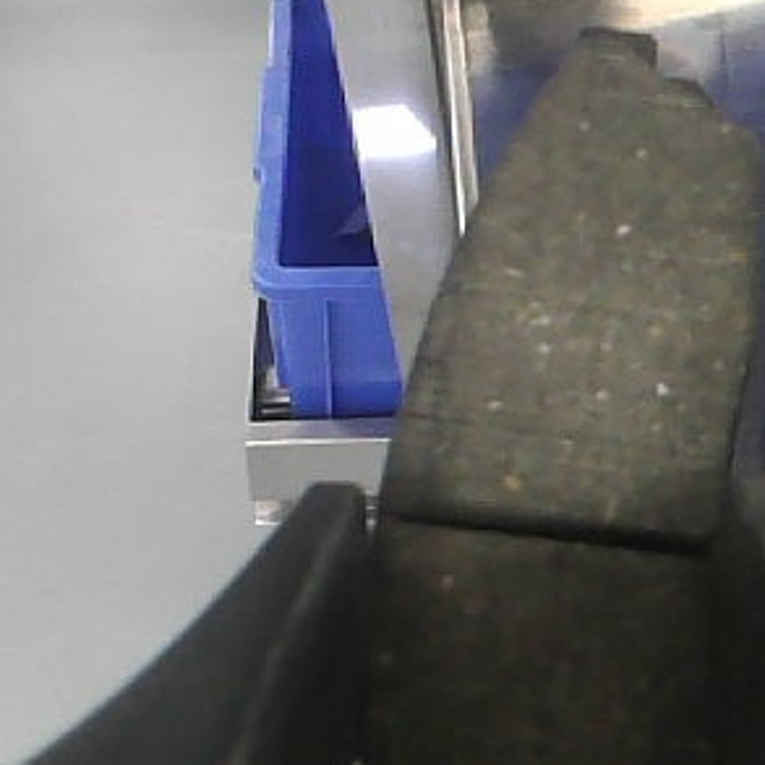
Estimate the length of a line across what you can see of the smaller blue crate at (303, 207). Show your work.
Physical span ~ 29.7 cm
Endpoints: (272, 50), (345, 416)
Span in the image = sqrt((345 - 272)**2 + (416 - 50)**2) = 373 px
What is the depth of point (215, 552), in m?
1.277
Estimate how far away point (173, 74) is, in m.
1.818
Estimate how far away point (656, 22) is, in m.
0.550
